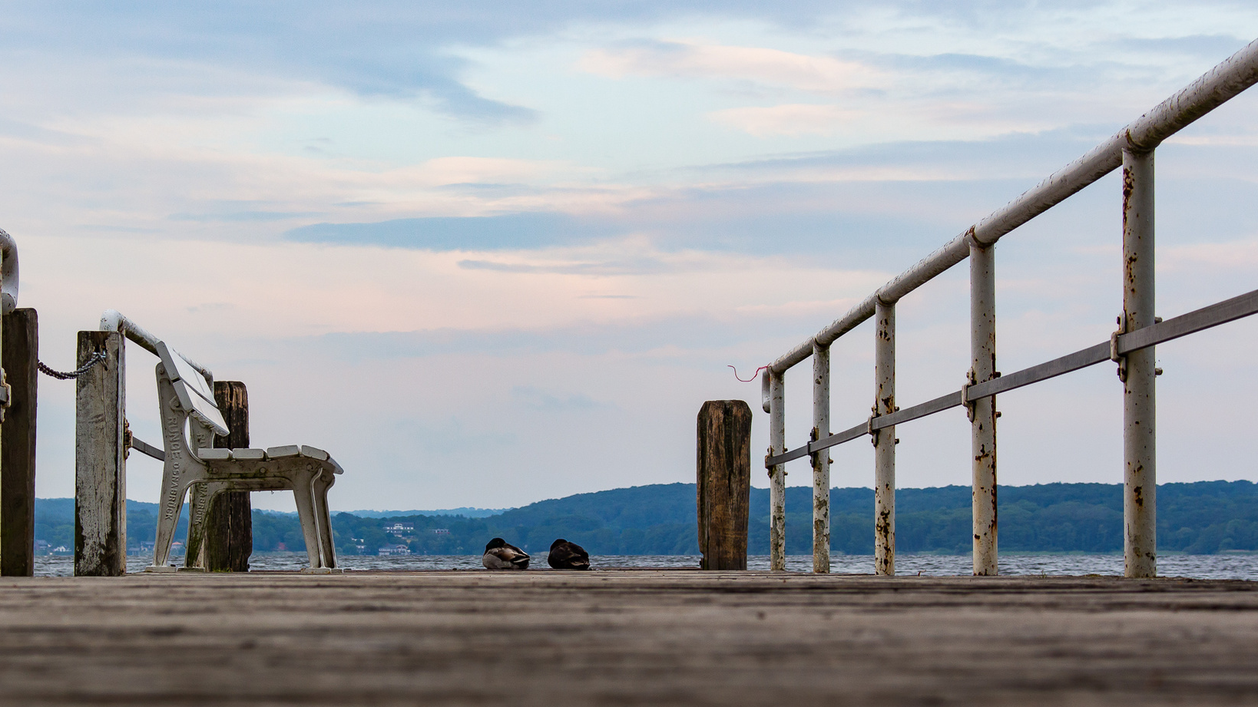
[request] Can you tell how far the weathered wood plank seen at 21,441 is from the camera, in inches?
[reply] 178.3 inches
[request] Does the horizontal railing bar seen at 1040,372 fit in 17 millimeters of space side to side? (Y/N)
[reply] N
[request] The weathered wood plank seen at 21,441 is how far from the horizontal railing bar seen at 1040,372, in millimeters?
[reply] 2624 millimeters
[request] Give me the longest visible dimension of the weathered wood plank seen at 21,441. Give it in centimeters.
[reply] 69.6 centimeters
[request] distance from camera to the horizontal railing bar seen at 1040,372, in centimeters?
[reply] 426.7 centimeters
